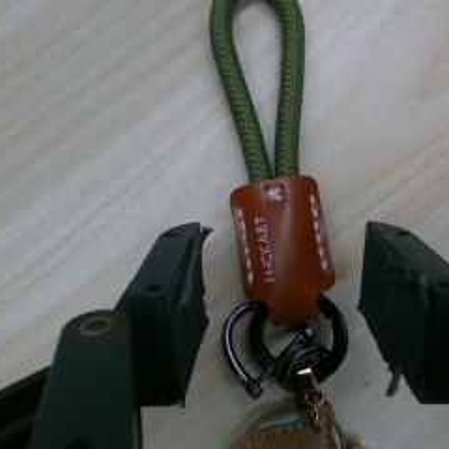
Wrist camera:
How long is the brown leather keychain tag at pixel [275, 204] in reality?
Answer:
3.7 centimeters.
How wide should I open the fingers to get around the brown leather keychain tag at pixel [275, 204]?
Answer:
2.3 centimeters.
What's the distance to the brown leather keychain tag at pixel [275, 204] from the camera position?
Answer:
10.9 centimeters.
